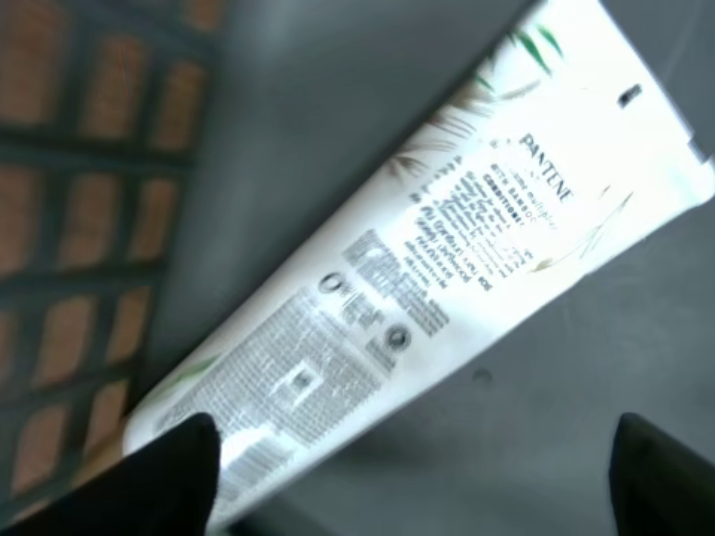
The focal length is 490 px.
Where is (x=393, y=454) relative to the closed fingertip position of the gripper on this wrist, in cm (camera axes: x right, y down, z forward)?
(0.5, 3.6, 8.6)

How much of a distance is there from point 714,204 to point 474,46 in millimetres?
90

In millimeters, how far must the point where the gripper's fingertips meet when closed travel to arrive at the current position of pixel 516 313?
61

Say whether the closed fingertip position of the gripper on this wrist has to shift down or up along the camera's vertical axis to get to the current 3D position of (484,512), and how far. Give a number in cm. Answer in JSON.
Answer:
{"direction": "down", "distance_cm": 5.6}

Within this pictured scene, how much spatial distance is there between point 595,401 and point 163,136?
168mm

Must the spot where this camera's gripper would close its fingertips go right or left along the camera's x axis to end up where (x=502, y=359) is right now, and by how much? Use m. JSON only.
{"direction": "right", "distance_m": 0.042}

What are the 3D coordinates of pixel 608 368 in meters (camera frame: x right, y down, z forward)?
(0.084, 0.034, 0.154)

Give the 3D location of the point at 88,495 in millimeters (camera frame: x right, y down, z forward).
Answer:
(-36, 31, 69)

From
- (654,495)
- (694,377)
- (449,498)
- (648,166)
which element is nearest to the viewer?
(654,495)

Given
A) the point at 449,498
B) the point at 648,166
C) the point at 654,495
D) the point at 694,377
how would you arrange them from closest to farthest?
the point at 654,495 → the point at 648,166 → the point at 694,377 → the point at 449,498

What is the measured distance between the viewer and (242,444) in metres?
0.150

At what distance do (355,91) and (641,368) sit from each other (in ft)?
0.438

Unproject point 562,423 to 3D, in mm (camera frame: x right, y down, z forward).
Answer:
(71, 54, 161)

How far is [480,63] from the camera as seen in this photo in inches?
5.93

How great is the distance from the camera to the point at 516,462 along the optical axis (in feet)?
0.549

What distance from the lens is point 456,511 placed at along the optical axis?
0.177m

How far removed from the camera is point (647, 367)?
150 millimetres

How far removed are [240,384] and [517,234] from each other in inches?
3.61

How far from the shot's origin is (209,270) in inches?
7.38

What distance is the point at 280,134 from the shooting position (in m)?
0.175

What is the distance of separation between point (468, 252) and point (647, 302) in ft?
0.218

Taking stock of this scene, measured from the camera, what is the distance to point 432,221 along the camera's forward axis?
134mm

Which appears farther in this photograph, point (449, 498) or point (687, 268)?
point (449, 498)

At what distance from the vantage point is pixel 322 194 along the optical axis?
0.174 m

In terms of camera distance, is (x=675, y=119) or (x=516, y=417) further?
(x=516, y=417)

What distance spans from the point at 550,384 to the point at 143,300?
14.6cm
